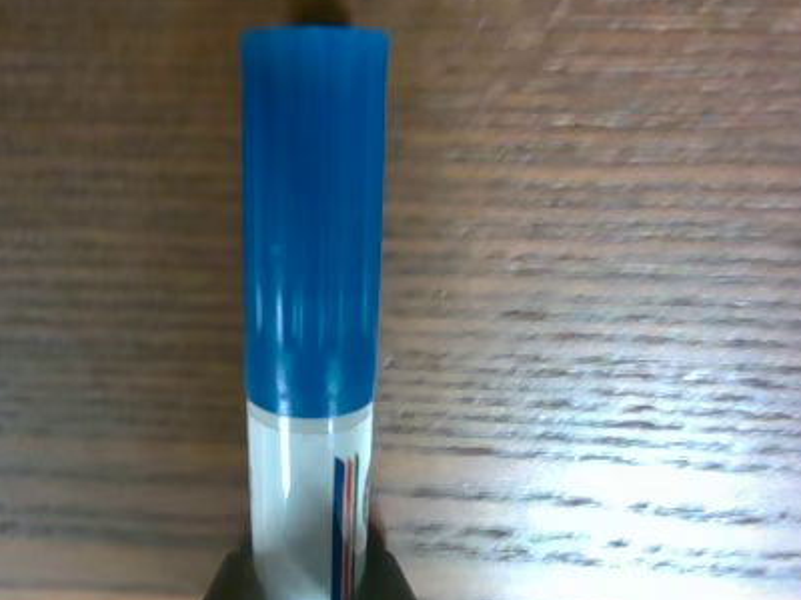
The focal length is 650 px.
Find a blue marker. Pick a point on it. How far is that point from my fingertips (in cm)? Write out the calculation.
Where the fingertips would meet: pixel (311, 581), depth ≈ 9.5 cm
Blue marker: pixel (315, 67), depth ≈ 6.0 cm
Forward = object depth − fingertip depth = 6.0 − 9.5 = -3.5 cm
Right of the fingertips ≈ 0.0 cm
Down from the fingertips ≈ -6.1 cm
Distance = √(forward² + right² + down²) = √((-3.5)² + 0.0² + (-6.1)²) = 7.0 cm
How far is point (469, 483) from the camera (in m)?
0.092
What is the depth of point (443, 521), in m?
0.094
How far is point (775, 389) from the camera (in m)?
0.085
